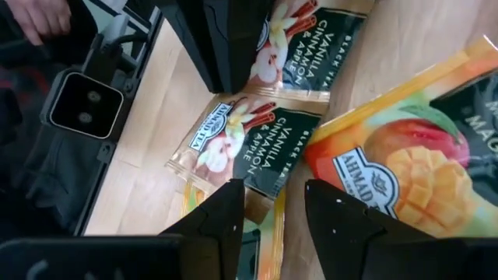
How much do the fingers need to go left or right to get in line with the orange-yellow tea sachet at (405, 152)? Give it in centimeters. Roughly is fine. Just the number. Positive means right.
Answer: 5
